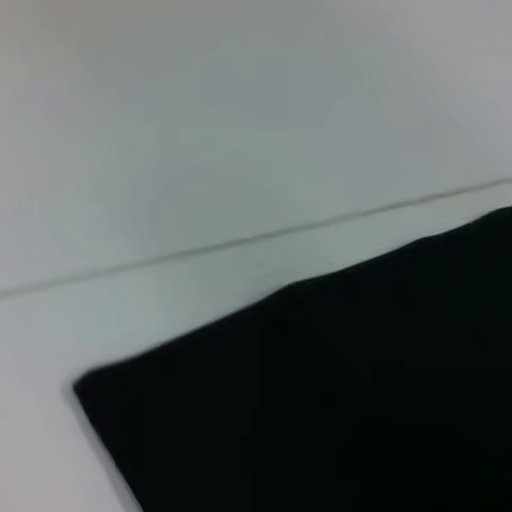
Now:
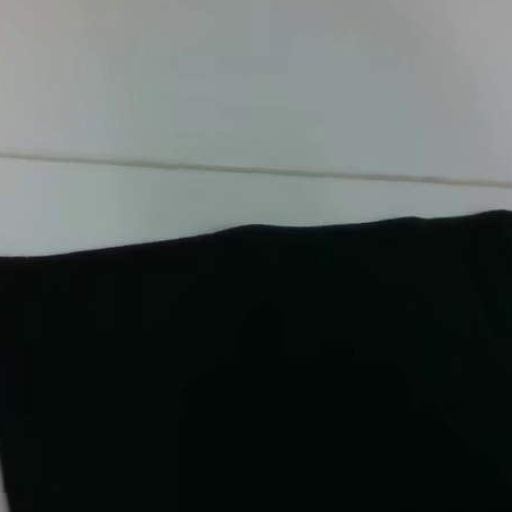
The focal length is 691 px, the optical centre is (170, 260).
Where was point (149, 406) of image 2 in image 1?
[256, 460]
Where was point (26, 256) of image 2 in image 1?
[122, 358]
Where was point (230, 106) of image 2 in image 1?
[245, 180]
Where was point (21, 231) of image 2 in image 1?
[111, 338]
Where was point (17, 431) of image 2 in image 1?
[160, 506]
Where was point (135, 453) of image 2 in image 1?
[256, 502]
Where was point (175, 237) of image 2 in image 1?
[234, 308]
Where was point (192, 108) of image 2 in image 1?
[215, 191]
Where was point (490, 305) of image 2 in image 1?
out of view
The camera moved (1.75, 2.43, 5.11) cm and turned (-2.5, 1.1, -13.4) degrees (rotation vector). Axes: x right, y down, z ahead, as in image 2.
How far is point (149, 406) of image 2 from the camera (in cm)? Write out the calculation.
Match in image 1: (256, 460)
Lens distortion: small
With the camera's turn undone = (256, 460) rotated by (2.5, -1.1, 13.4) degrees = (197, 440)
Parallax in x = 197 − 149 = 48 px
Pixels from centre = 197 − 170 = 27 px
Depth = (focal length × move right − pixels from centre × move ahead) ÷ parallax = (691 × 1.75 − 27 × 5.11) ÷ 48 = (1209.25 − 137.97) ÷ 48 = 1071.28 ÷ 48 = 22.3 cm
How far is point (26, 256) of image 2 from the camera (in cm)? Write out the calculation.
Match in image 1: (122, 358)
Lens distortion: small
With the camera's turn undone = (122, 358) rotated by (2.5, -1.1, 13.4) degrees = (91, 313)
Parallax in x = 91 − 26 = 65 px
Pixels from centre = 91 − 170 = -79 px
Depth = (focal length × move right − pixels from centre × move ahead) ÷ parallax = (691 × 1.75 − (-79) × 5.11) ÷ 65 = (1209.25 − (-403.69)) ÷ 65 = 1612.94 ÷ 65 = 24.8 cm
